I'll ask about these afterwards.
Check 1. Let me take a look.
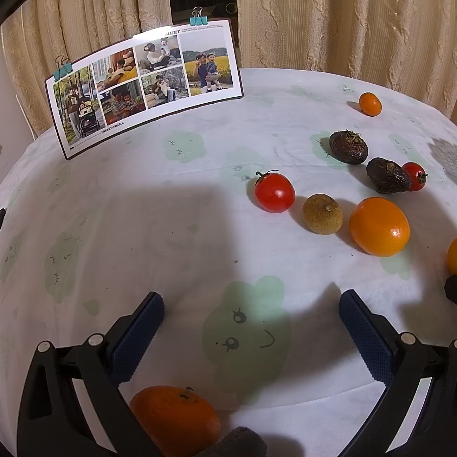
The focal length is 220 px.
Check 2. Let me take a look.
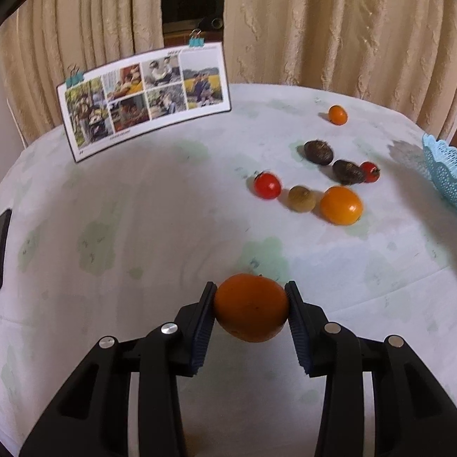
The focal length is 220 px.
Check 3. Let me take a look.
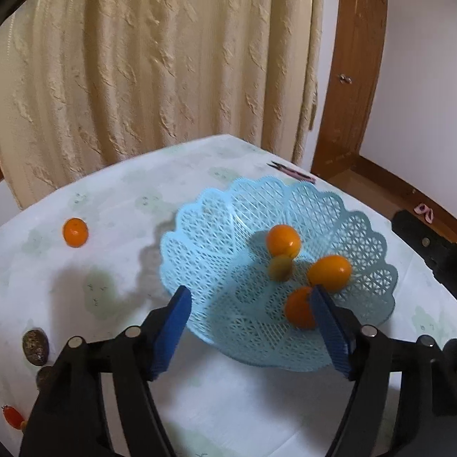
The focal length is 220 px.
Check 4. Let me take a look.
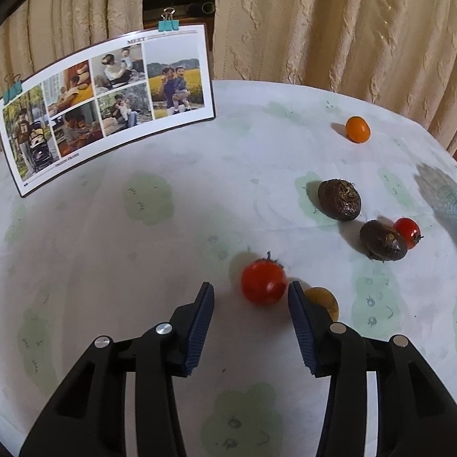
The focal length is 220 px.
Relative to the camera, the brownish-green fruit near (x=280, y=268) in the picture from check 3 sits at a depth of 208 mm.
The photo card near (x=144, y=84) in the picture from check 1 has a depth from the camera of 223 mm.
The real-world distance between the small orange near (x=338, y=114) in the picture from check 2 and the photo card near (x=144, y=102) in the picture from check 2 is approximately 339 mm.
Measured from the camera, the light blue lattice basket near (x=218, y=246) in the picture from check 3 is 233 mm away.
